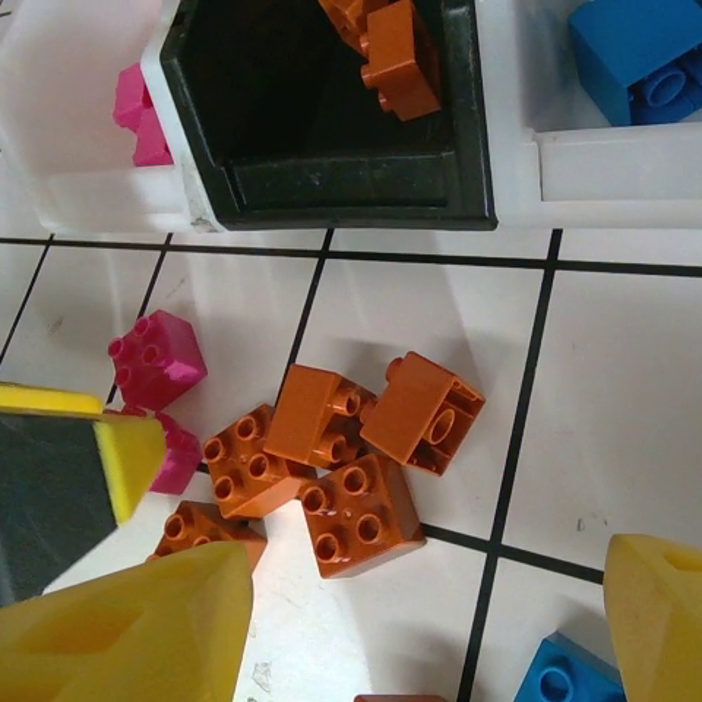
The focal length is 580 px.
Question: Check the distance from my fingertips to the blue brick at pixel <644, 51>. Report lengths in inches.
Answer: around 6.7 in

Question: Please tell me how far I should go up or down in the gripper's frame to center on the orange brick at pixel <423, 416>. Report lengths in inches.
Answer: down by 0.8 in

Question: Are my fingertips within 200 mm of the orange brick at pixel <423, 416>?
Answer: yep

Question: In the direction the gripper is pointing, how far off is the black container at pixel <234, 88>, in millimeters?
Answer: around 183 mm

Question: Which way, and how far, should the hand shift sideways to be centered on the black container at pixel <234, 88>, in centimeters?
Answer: left by 7.3 cm

